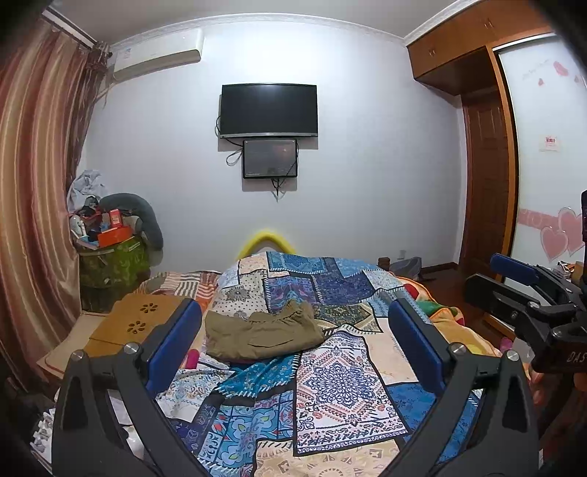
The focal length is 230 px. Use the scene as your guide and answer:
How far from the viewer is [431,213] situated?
2.02m

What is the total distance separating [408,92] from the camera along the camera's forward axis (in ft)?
5.49

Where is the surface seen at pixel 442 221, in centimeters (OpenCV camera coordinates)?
(159.8, -17.0, 206.8)

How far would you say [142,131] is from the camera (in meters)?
1.40

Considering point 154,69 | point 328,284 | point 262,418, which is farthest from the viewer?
point 154,69

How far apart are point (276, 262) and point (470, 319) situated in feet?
5.05

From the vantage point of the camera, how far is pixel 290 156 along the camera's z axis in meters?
1.58

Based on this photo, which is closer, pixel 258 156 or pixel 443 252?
pixel 258 156

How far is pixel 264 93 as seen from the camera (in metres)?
1.44

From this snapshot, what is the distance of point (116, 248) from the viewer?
114.5 centimetres

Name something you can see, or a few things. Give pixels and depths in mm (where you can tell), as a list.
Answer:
- patchwork quilt (337,382): 366 mm
- TV (269,110): 1479 mm
- olive-brown pants (262,331): 567 mm
- cluttered green bin (114,261): 1144 mm
- wardrobe (487,153)
- wooden lap desk (137,321): 631 mm

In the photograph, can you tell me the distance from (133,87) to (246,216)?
5.331 ft

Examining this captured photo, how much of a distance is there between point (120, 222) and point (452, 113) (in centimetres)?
330.0

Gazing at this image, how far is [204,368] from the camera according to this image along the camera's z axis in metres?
0.45

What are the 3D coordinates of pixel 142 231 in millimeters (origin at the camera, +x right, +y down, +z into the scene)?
(-1161, -41, 1441)

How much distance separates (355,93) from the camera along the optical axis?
5.285 ft

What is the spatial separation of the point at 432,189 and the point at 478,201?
58.2 centimetres

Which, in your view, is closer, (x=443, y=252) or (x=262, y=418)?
(x=262, y=418)
